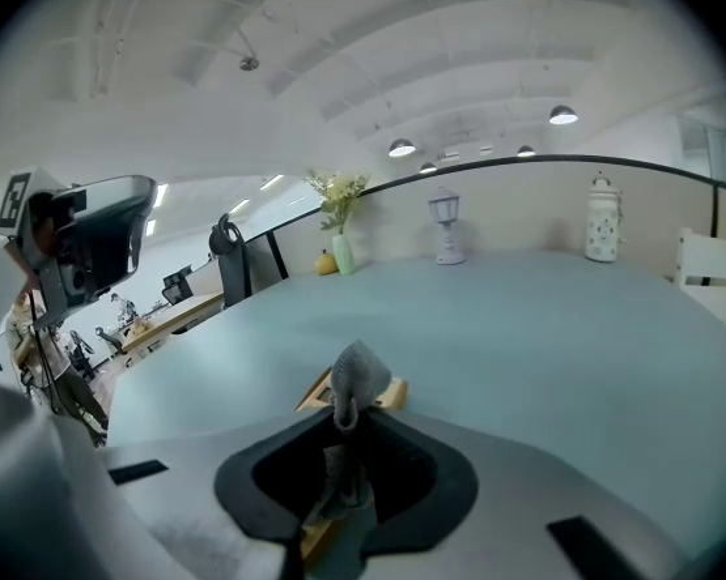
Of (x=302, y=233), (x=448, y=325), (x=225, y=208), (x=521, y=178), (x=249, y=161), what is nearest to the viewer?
(x=448, y=325)

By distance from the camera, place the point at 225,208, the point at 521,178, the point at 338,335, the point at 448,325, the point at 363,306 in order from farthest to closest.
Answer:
the point at 225,208, the point at 521,178, the point at 363,306, the point at 338,335, the point at 448,325

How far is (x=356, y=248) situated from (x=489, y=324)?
575mm

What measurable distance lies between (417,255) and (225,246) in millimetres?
888

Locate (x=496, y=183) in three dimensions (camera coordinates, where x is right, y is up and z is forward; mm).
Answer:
(359, 293, 449)

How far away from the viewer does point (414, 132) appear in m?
4.421

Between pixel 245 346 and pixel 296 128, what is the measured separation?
4143 mm

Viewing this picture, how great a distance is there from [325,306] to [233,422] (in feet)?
0.925

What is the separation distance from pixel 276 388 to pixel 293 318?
210mm

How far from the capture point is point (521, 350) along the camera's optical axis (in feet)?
0.538

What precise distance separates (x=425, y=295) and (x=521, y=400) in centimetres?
23.6

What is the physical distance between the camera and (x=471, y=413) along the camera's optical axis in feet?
0.400

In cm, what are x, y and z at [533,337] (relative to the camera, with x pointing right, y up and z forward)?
(18.7, -4.9, 17.5)

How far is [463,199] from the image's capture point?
50.6cm

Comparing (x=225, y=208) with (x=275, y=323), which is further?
(x=225, y=208)

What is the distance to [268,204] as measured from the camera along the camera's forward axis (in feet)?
18.456

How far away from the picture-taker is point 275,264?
3.149 ft

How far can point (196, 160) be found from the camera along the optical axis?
5.824ft

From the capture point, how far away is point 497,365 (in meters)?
0.158

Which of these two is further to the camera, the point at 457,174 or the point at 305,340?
the point at 457,174

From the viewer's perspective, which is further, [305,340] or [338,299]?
[338,299]

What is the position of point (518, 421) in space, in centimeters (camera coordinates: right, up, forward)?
(11.2, -9.1, 10.2)

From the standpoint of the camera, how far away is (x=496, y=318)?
22.8 centimetres
